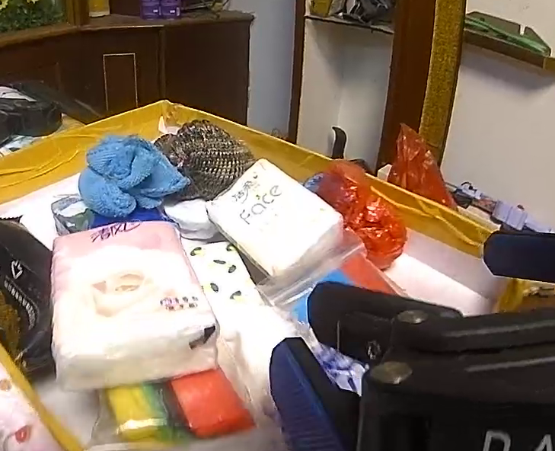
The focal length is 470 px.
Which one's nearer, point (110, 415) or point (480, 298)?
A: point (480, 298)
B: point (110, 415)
B
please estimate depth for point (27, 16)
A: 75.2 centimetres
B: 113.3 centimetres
B
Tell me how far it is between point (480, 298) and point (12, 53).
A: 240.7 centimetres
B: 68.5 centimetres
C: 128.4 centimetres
C
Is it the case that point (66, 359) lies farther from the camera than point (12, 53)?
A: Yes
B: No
B
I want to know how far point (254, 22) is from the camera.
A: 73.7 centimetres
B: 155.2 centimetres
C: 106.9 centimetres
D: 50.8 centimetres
B
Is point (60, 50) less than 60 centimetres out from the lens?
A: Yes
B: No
B
